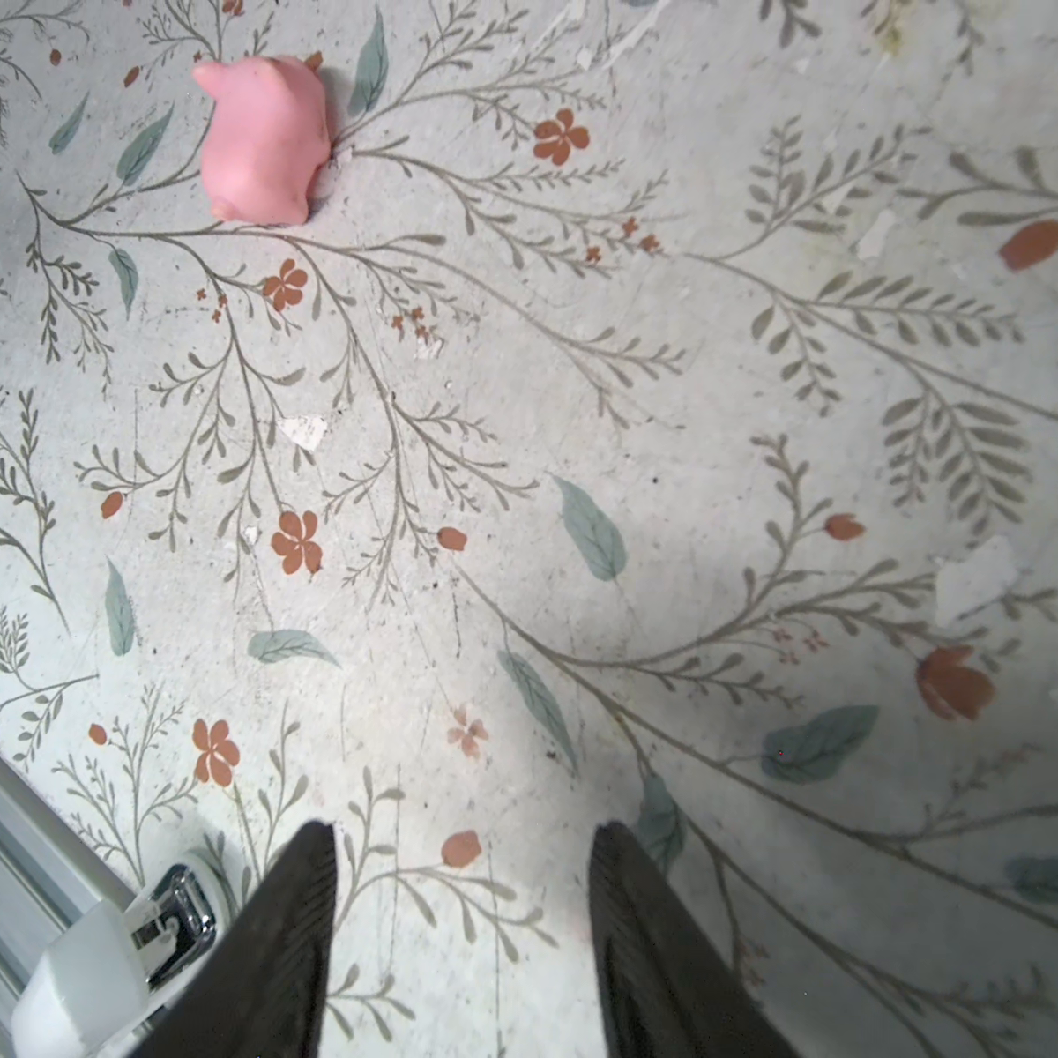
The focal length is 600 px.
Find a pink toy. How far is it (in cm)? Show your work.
Pixel: (268, 137)
Endpoints: (203, 146), (328, 136)
Span in the image = √((328 − 203)² + (146 − 136)²) = 125 px
True span ≈ 3.4 cm
Depth = focal length × true span / span in the image = 600 × 3.4 / 125 = 16.3 cm
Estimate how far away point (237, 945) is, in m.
0.068
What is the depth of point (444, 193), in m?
0.163
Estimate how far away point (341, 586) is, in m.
0.164
